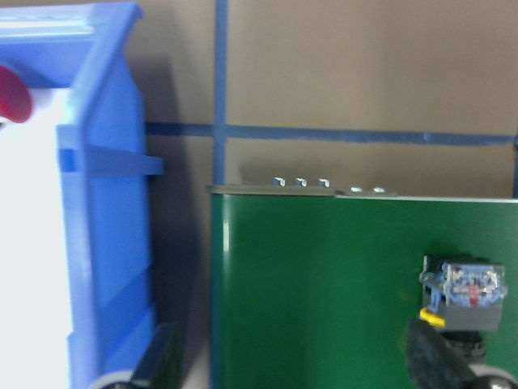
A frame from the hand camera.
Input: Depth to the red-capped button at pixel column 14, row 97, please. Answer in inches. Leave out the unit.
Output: 9.7
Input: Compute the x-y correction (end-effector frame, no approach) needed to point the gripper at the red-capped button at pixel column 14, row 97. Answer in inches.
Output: 6.9 to the left, 4.4 up
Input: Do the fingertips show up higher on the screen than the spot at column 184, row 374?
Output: yes
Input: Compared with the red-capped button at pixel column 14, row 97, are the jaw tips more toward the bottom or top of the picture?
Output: bottom
